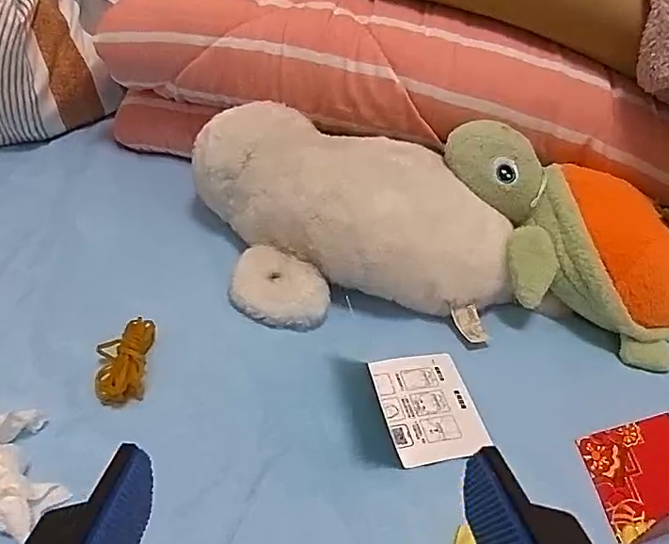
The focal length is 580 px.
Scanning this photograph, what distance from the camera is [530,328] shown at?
0.447m

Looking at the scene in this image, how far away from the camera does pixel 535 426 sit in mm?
366

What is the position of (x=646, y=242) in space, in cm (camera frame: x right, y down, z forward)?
(24.6, -2.7, 41.0)

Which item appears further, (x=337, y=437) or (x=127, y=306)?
(x=127, y=306)

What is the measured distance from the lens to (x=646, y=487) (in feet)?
1.073

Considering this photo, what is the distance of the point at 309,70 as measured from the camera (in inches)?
19.51

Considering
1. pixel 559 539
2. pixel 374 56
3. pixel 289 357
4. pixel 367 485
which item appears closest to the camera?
pixel 559 539

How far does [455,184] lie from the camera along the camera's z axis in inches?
17.21

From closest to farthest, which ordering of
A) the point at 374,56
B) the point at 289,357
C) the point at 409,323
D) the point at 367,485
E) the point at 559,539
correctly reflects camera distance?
the point at 559,539 → the point at 367,485 → the point at 289,357 → the point at 409,323 → the point at 374,56

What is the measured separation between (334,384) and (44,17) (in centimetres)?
55.2

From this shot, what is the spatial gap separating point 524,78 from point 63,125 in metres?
0.534

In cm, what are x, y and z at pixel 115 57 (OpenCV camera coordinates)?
(-21.8, -21.9, 52.8)

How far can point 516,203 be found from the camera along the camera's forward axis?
17.44 inches

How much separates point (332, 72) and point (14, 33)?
1.201ft

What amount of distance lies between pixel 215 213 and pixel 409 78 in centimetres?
20.6

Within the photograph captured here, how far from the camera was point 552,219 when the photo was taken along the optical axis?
43.5 cm

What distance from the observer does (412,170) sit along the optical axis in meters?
0.433

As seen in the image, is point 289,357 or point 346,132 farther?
point 346,132

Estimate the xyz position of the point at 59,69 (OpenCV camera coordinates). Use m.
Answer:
(-0.325, -0.249, 0.610)

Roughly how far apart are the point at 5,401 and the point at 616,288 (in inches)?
17.60

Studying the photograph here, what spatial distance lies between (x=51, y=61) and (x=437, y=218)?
0.497 m

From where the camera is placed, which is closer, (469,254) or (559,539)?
(559,539)

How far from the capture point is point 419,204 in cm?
41.8
